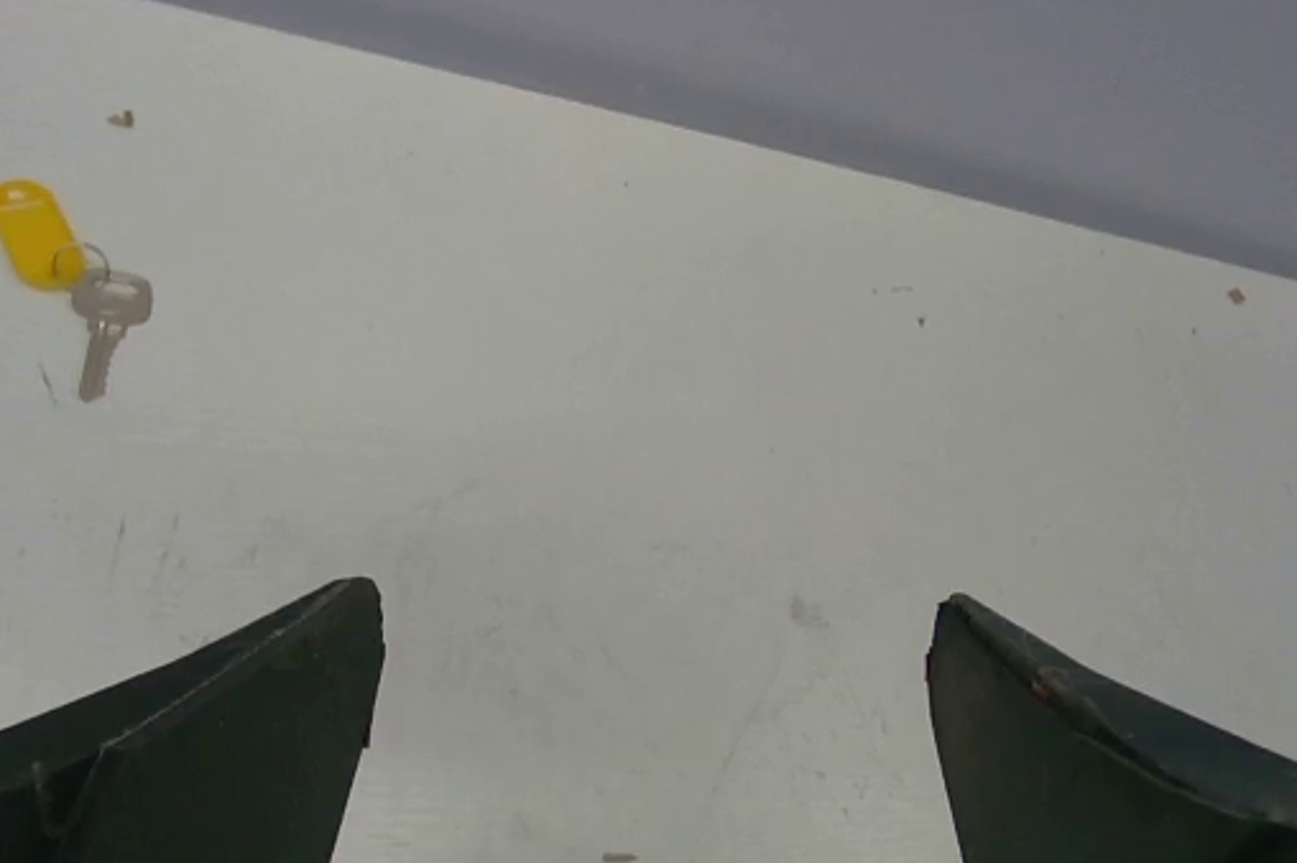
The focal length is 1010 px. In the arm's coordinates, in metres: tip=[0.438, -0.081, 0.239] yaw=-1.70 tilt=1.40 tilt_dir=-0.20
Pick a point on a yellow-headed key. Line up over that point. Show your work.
Yellow-headed key: pixel (31, 233)
Where the gripper would land: (411, 840)
Error right in the image ≈ -0.166 m
Error up in the image ≈ 0.196 m
Image right, in the arm's axes = (cos(yaw), sin(yaw)) = (cos(-1.70), sin(-1.70)) = (-0.129, -0.992)
Image up, in the arm's axes = (-sin(yaw), cos(yaw)) = (0.992, -0.129)
Move = error right × image right + error up × image up = -0.166 × (-0.129, -0.992) + 0.196 × (0.992, -0.129) = (0.216, 0.139) m
Target = tip + move = (0.438, -0.081) + (0.216, 0.139) = (0.654, 0.058) m
Length of the move = √(0.216² + 0.139²) = 0.257 m
Already lined up (within 0.02 m)? 0.257 ≥ 0.02, so no
